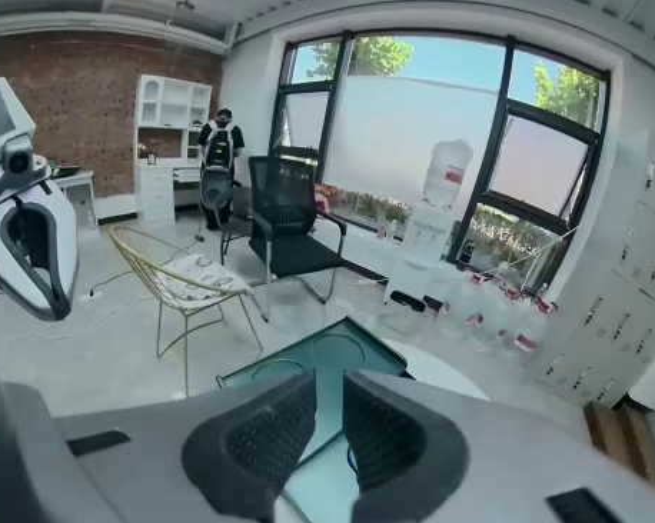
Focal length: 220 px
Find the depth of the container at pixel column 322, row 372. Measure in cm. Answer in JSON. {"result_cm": 29.6}
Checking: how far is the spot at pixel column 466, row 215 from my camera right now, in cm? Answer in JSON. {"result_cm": 187.6}
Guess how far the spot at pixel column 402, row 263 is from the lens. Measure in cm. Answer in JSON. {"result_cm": 170.9}
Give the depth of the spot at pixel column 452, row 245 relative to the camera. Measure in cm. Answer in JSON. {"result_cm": 201.9}
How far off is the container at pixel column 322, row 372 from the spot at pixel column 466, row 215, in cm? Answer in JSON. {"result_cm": 218.8}
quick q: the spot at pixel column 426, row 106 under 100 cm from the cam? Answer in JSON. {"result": false}
